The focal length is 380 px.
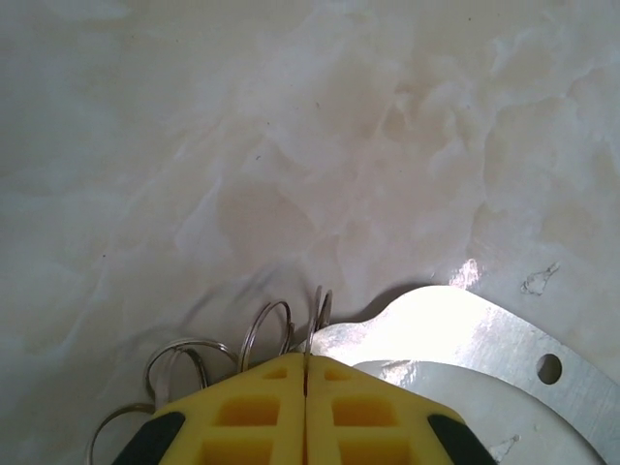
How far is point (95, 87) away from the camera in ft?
0.313

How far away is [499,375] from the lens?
11.3 centimetres

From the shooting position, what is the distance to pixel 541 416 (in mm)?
115

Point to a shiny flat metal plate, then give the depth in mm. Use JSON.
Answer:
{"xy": [465, 335], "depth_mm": 110}

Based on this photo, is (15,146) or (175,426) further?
(15,146)

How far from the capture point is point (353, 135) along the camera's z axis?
0.360 feet

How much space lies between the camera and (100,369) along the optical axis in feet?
0.297

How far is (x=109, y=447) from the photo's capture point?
0.294ft

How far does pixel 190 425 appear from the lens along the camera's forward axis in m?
0.062

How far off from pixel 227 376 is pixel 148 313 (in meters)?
0.025

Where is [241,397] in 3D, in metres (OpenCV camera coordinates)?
(-0.012, 0.031, 0.072)

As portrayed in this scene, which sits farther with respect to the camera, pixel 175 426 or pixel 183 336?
pixel 183 336

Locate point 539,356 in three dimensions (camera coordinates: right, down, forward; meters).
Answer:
(0.073, 0.037, 0.116)

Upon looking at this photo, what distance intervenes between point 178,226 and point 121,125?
0.029m

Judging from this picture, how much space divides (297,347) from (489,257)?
6.5 cm

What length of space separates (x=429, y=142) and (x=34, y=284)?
11.2 cm

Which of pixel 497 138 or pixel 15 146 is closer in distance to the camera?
pixel 15 146

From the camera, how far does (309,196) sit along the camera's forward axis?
4.15 inches
